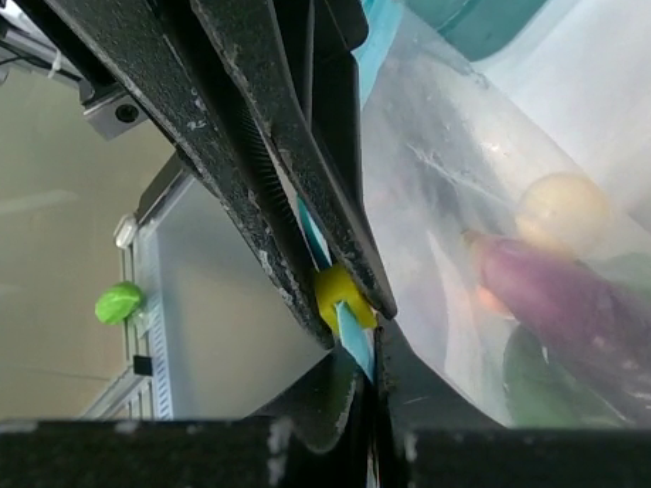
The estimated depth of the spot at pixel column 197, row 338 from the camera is 0.629 m.
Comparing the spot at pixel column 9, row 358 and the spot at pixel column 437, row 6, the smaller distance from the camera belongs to the spot at pixel column 437, row 6.
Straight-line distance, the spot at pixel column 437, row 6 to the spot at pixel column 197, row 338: 0.426 m.
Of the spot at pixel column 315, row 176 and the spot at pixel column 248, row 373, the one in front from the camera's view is the spot at pixel column 315, row 176.
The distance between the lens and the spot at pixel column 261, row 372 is 0.531 m.
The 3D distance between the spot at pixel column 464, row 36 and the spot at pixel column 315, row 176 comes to 0.326 m.
